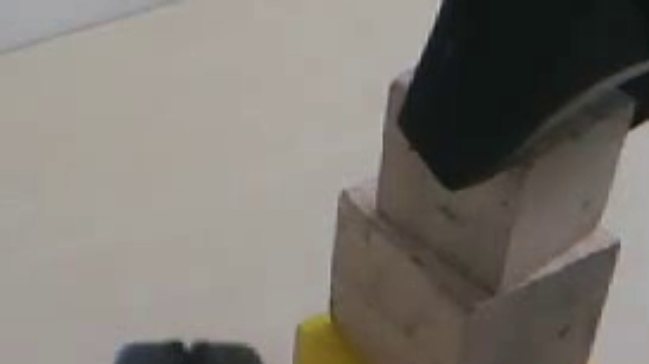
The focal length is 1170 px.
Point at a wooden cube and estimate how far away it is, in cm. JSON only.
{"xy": [462, 350], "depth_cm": 27.9}
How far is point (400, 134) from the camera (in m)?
0.28
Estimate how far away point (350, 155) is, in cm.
62.6
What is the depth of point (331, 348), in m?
0.33
